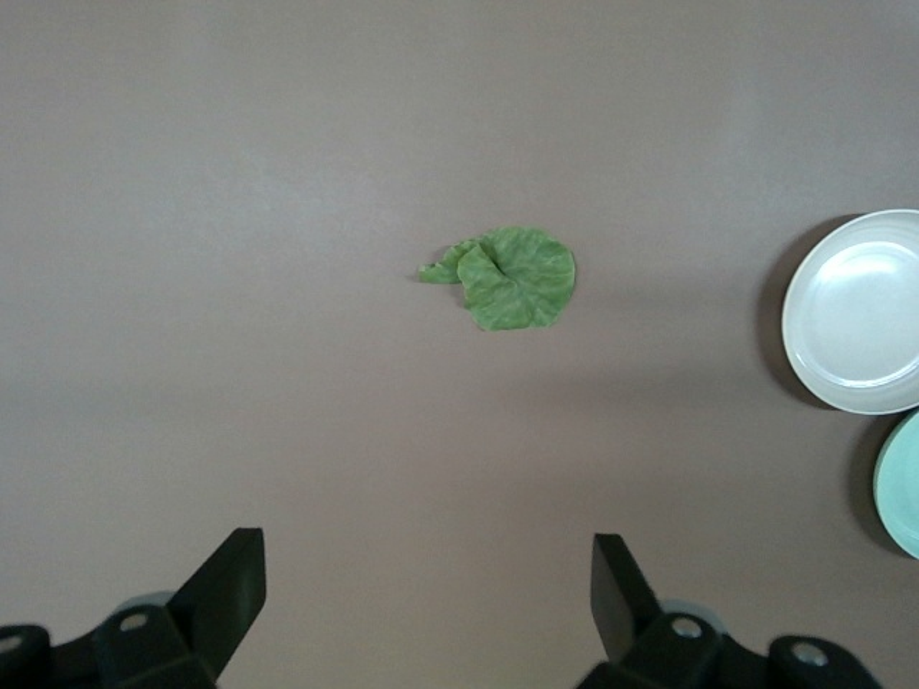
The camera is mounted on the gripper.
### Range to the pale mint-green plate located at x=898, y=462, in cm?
56.7 centimetres

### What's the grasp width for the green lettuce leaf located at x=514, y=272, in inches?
3.8 inches

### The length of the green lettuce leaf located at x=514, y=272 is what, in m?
0.149 metres

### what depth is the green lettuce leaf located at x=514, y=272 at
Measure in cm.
54.8 centimetres

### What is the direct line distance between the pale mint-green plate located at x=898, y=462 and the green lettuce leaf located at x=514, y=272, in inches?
17.4 inches

